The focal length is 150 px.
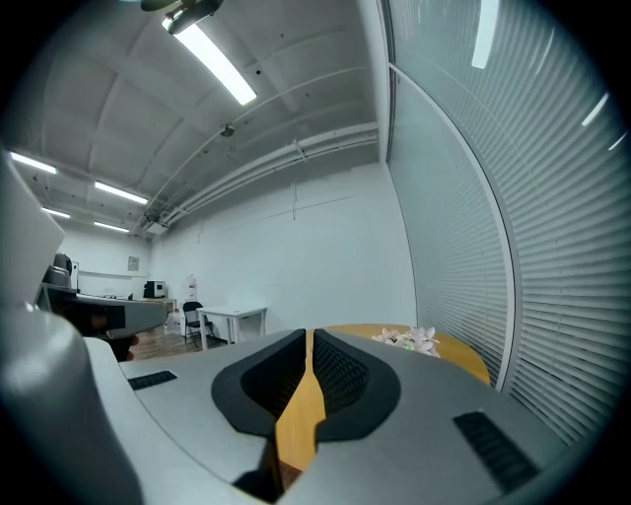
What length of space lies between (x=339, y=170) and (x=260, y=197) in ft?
4.525

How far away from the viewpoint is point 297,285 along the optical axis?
191.3 centimetres

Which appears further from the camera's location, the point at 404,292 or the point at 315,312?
the point at 315,312

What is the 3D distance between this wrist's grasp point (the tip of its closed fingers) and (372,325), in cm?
95.4

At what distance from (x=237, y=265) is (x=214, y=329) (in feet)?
4.251

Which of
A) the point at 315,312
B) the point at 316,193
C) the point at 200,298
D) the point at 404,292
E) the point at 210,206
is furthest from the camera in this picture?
the point at 210,206

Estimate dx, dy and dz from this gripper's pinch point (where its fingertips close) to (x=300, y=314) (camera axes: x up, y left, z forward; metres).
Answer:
(-0.704, 0.168, 1.726)

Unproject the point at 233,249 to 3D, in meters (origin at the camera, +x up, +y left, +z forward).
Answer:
(0.105, 1.393, 2.390)

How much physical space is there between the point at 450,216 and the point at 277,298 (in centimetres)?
199.1

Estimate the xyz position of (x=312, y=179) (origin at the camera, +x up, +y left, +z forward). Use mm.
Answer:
(1170, 29, 2142)

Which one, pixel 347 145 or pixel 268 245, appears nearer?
pixel 347 145

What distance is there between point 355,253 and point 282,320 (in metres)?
1.288

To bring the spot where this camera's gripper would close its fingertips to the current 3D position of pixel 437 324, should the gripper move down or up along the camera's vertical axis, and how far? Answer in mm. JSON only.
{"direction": "down", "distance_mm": 424}

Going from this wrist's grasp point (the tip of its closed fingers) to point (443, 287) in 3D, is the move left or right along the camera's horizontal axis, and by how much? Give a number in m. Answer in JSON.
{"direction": "right", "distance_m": 0.811}

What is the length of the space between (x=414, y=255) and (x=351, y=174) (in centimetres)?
143.6

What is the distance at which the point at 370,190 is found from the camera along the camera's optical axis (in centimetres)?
182.5

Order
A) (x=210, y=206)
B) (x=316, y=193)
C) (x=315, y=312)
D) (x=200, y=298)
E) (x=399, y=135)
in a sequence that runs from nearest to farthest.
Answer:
(x=399, y=135) < (x=315, y=312) < (x=316, y=193) < (x=200, y=298) < (x=210, y=206)

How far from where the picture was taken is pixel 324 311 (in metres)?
1.747

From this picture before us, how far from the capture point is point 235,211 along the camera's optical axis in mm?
2554

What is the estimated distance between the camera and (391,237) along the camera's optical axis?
5.401ft

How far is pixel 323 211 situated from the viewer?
197.9cm

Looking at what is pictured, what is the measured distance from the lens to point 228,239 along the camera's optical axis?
8.133ft

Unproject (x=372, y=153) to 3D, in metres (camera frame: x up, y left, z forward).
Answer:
(1.532, -0.876, 1.904)

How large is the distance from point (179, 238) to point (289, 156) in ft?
11.811

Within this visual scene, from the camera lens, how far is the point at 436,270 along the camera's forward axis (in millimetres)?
833

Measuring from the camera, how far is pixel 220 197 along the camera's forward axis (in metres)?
2.814

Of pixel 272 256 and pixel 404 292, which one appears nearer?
pixel 404 292
